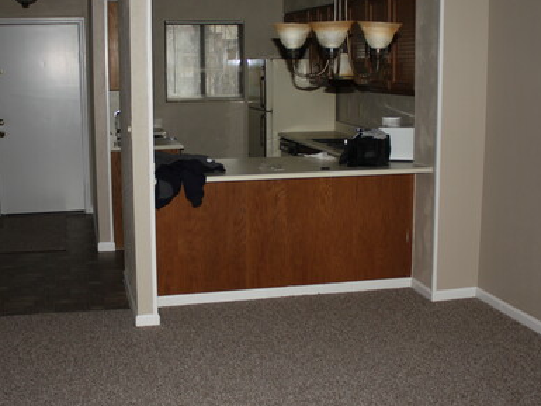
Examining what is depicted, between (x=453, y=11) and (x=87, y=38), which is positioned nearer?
(x=453, y=11)

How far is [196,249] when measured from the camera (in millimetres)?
5054

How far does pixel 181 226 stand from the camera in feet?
16.4

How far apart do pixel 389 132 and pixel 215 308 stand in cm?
175

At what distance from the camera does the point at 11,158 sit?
7.83 meters

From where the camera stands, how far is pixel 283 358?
4.19m

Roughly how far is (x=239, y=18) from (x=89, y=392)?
510 cm

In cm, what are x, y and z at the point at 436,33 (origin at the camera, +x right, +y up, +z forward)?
(106, 109, 488)

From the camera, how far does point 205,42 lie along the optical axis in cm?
796

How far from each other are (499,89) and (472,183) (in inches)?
25.7

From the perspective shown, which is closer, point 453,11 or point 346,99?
point 453,11

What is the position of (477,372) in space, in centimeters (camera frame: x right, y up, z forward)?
(106, -88, 401)

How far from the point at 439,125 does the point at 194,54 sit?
3702 mm

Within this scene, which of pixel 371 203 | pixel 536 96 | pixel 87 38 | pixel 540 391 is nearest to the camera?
pixel 540 391

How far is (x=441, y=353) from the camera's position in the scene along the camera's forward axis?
4262 mm

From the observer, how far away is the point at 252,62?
789 centimetres

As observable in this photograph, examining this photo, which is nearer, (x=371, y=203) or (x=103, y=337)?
(x=103, y=337)

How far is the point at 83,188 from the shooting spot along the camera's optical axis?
8.05 metres

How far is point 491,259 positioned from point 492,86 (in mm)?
1126

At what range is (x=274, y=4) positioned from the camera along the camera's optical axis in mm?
7980

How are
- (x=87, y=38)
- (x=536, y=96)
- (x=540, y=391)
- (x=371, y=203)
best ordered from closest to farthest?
(x=540, y=391) < (x=536, y=96) < (x=371, y=203) < (x=87, y=38)

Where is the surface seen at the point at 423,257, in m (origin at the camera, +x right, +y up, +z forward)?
(1.05, -0.37, 5.26)

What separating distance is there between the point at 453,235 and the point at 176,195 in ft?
6.11
